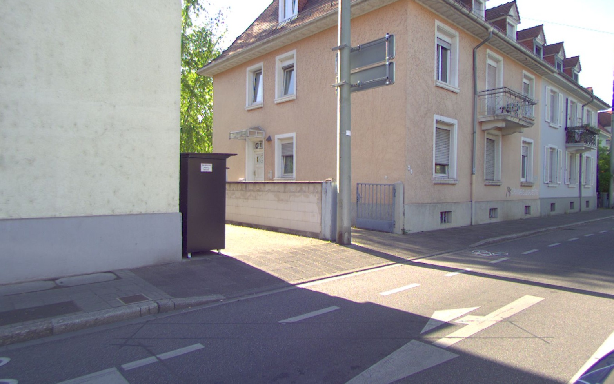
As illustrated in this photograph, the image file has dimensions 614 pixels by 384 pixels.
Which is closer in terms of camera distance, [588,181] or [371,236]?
[371,236]

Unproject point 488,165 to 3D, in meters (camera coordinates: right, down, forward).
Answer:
(7.58, -1.08, 17.02)

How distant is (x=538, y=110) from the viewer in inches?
817

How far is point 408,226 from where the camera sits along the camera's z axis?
1240 cm

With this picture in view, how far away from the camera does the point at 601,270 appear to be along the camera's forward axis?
7744 mm

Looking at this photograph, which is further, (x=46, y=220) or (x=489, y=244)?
(x=489, y=244)

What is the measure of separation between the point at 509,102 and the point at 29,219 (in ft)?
52.0

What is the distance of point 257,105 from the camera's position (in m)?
17.7

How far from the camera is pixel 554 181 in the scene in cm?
2245

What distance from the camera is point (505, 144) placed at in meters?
17.8

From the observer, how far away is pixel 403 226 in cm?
1230

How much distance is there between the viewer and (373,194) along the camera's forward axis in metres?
13.3

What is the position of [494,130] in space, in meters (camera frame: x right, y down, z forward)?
(7.87, -2.49, 17.07)

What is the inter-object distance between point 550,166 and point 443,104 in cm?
1187

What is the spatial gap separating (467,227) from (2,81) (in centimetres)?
1347

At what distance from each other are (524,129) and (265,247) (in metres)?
16.1

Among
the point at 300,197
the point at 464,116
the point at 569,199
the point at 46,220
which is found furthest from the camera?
the point at 569,199

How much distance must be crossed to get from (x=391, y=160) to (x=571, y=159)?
18.0 metres

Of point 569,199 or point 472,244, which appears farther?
point 569,199

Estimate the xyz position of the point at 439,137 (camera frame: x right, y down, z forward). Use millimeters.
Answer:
(4639, -1847, 14121)

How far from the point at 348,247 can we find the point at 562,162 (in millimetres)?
20022

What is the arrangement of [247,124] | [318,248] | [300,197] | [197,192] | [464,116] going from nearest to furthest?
1. [197,192]
2. [318,248]
3. [300,197]
4. [464,116]
5. [247,124]

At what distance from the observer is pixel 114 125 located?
624 centimetres
